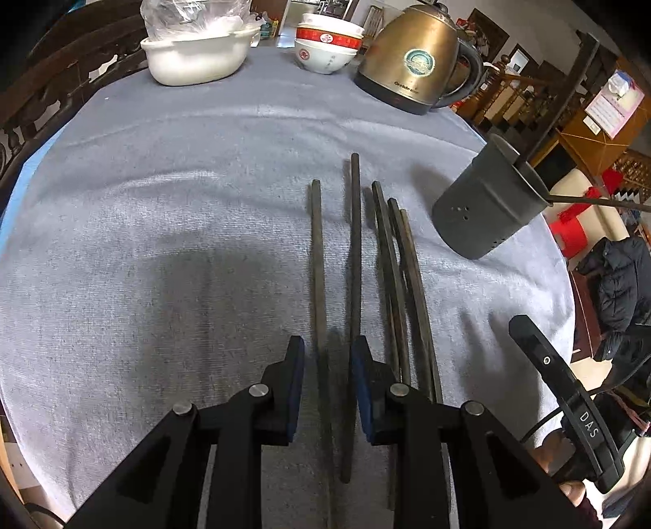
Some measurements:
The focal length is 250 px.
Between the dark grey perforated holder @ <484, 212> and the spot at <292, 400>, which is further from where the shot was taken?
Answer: the dark grey perforated holder @ <484, 212>
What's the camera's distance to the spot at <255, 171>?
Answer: 18.4 centimetres
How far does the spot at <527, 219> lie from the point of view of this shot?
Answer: 15.2 centimetres
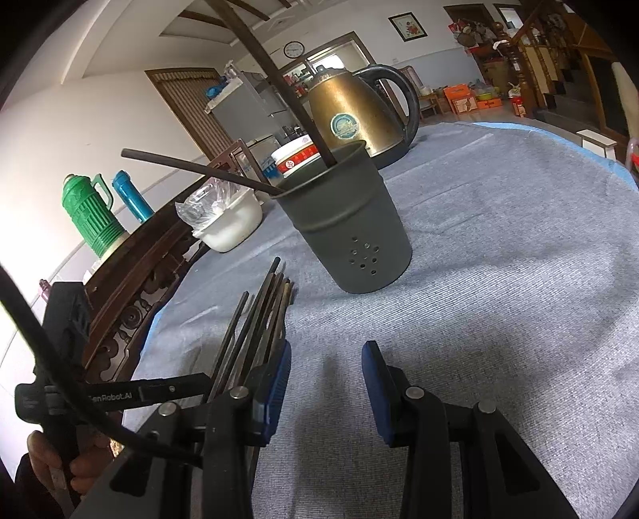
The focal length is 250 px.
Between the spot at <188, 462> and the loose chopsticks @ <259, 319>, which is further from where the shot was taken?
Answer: the loose chopsticks @ <259, 319>
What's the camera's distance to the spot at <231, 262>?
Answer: 45.0 centimetres
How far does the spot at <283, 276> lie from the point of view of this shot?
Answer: 27.6 centimetres
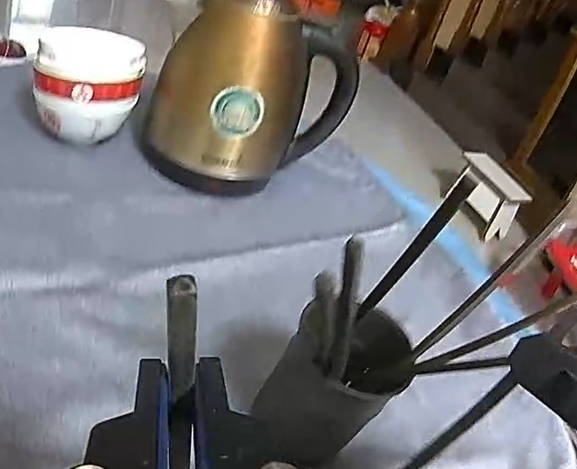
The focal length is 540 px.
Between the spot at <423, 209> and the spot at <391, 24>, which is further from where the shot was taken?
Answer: the spot at <391, 24>
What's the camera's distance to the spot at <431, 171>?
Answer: 236.9 centimetres
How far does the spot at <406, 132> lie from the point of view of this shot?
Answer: 262.3 centimetres
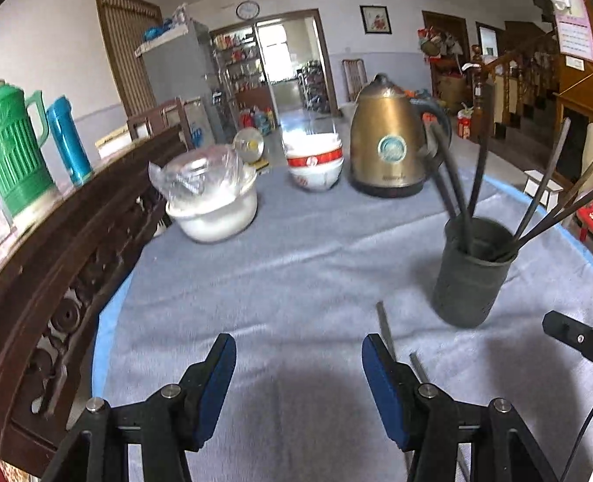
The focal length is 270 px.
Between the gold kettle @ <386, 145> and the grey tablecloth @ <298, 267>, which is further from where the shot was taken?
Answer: the gold kettle
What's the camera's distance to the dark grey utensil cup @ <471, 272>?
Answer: 20.2 centimetres
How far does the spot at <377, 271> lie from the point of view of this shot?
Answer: 34.3 centimetres
